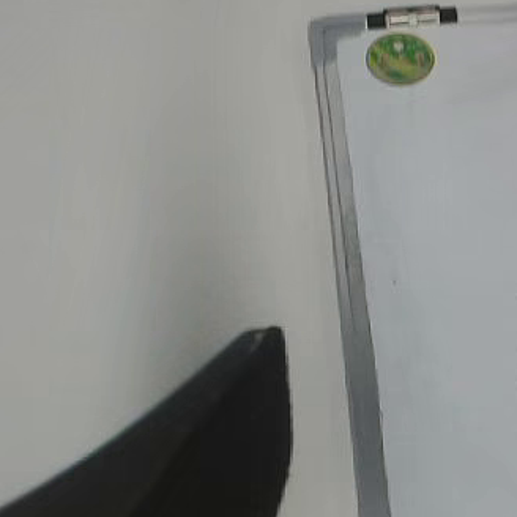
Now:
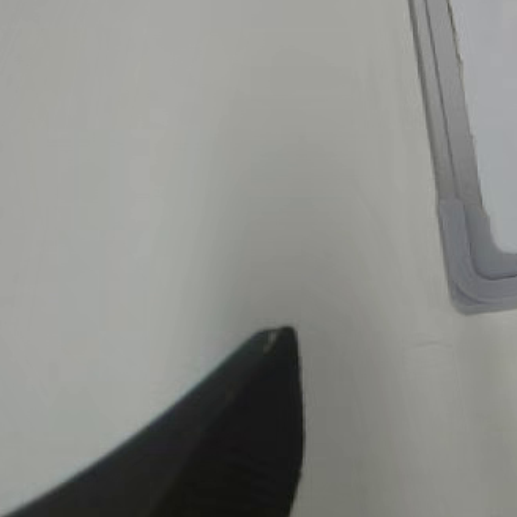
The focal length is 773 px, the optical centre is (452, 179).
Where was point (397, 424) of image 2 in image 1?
out of view
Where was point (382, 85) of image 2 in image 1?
[322, 433]
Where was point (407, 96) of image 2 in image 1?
[341, 443]
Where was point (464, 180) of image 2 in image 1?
out of view
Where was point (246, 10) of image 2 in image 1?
hidden
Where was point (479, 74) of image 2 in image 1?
[395, 426]
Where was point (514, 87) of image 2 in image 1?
[420, 437]
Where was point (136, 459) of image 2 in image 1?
on the gripper
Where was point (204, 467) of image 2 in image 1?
on the gripper
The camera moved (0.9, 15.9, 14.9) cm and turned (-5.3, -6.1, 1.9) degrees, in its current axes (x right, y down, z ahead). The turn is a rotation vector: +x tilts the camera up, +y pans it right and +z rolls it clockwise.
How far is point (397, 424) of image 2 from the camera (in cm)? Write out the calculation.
Same point in image 1: out of view, so can't triangulate
Depth: about 30.2 cm
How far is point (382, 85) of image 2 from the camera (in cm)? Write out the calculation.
Same point in image 1: (322, 433)
Lens distortion: small
Corrected for the turn = (322, 433) rotated by (5.3, 6.1, -1.9) degrees = (415, 356)
Shift in y = 356 - 85 = 271 px
Pixels from centre = 356 - 179 = 177 px
Depth = (focal length * move down - pixels from centre * move ahead) / shift = (773 * 15.9 - 177 * 14.9) / 271 = (12290.7 - 2637.3) / 271 = 9653.4 / 271 = 35.6 cm
